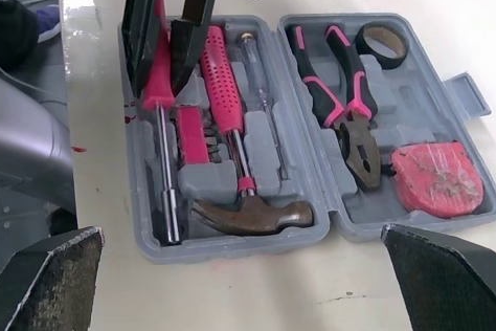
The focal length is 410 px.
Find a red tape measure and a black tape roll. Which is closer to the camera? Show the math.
Red tape measure: pixel (440, 178), depth: about 27.4 cm
Black tape roll: pixel (382, 42), depth: about 32.8 cm
Comparison: 27.4 < 32.8
Closer: red tape measure
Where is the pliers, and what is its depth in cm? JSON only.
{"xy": [359, 150], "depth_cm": 27.9}
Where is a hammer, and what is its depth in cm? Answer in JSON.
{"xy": [251, 216], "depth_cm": 25.0}
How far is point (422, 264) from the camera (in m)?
0.084
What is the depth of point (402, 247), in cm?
9.2
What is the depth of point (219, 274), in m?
0.249
